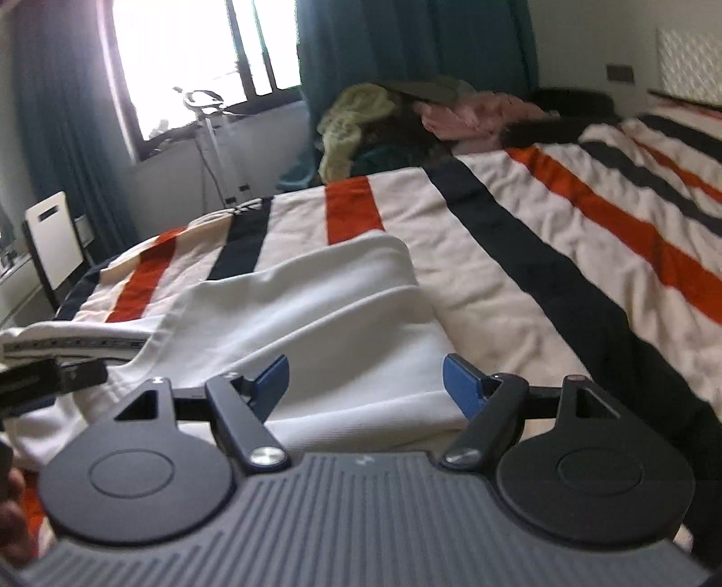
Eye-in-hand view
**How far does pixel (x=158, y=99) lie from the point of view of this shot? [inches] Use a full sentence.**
In this image, the depth of pixel (x=158, y=99) is roughly 58.1 inches.

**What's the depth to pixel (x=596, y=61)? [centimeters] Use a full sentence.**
Pixel (x=596, y=61) has a depth from the camera of 112.8 centimeters.

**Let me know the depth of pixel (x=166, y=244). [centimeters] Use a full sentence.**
From where the picture was taken, pixel (x=166, y=244) is about 62.7 centimeters away.

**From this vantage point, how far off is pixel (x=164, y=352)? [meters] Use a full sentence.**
Measured from the camera, pixel (x=164, y=352) is 0.304 meters away.

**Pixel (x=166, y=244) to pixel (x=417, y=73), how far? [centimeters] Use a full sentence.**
Measured point to point, pixel (x=166, y=244) and pixel (x=417, y=73) are 152.5 centimeters apart.

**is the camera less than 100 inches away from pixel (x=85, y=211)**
Yes

